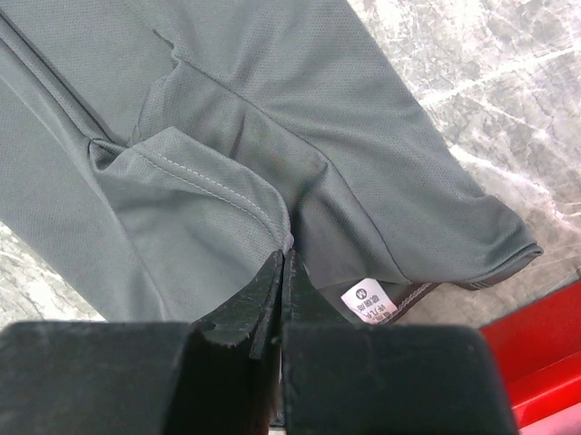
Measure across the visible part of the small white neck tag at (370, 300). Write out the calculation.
Real size ≈ 2.3 cm
Edge pixels: (355, 312), (383, 291)
Size in pixels = √((383 - 355)² + (312 - 291)²) = 35 px
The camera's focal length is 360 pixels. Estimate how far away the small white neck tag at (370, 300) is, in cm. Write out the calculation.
Depth = focal length × real size / size in pixels = 360 × 2.3 / 35 = 23.7 cm
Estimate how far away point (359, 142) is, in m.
0.19
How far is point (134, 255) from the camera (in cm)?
21.1
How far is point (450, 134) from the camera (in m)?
0.21
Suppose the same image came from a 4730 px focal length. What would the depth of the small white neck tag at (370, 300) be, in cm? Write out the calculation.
Depth = focal length × real size / size in pixels = 4730 × 2.3 / 35 = 310.8 cm
